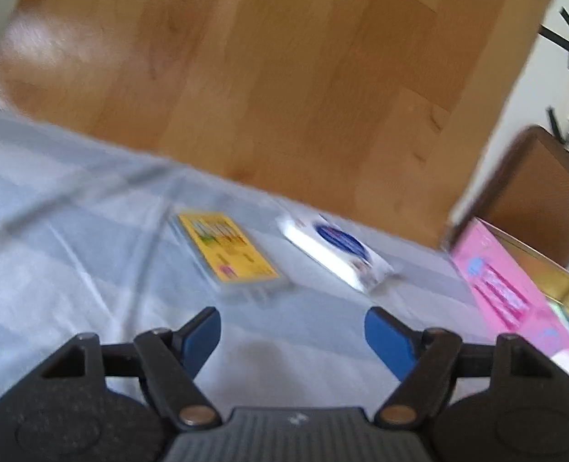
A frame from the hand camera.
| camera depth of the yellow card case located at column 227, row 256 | 0.225 m |
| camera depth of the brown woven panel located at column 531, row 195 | 0.458 m |
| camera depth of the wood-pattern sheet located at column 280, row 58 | 0.381 m |
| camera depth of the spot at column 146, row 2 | 0.335 m |
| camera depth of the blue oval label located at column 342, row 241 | 0.311 m |
